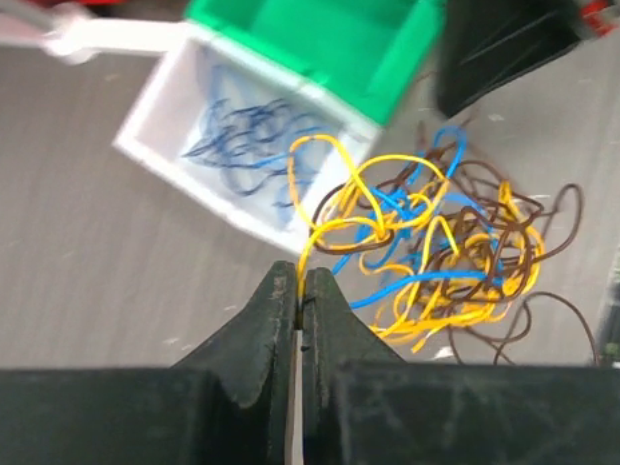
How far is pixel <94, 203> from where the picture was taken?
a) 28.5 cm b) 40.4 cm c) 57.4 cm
c
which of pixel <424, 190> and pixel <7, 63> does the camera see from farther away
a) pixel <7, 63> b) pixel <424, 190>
a
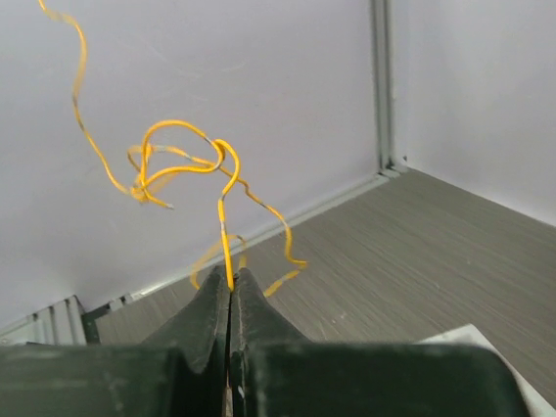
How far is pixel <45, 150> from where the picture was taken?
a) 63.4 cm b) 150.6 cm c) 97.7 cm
a
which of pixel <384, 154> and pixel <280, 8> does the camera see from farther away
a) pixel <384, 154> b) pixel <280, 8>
a
